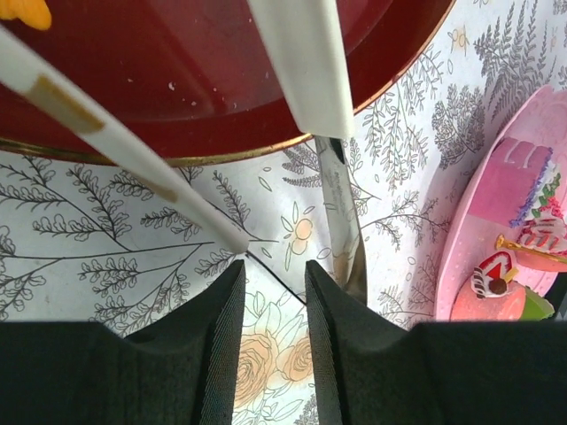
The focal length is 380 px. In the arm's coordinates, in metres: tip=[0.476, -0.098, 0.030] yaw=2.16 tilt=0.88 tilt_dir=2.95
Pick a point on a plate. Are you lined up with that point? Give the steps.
Plate: at (170, 81)
Spot straight below the gripper: (251, 252)
Gap right in the image ≈ -0.033 m
Gap up in the image ≈ 0.068 m
Image right, in the arm's axes = (cos(yaw), sin(yaw)) = (cos(2.16), sin(2.16)) = (-0.556, 0.831)
Image up, in the arm's axes = (-sin(yaw), cos(yaw)) = (-0.831, -0.556)
Move = gap right * image right + gap up * image up = -0.033 * (-0.556, 0.831) + 0.068 * (-0.831, -0.556) = (-0.038, -0.065) m
Target = tip + move = (0.476, -0.098) + (-0.038, -0.065) = (0.438, -0.163) m
Length of the move = sqrt((-0.038)^2 + (-0.065)^2) = 0.075 m
Lined up (within 0.02 m)? 0.075 >= 0.02, so no
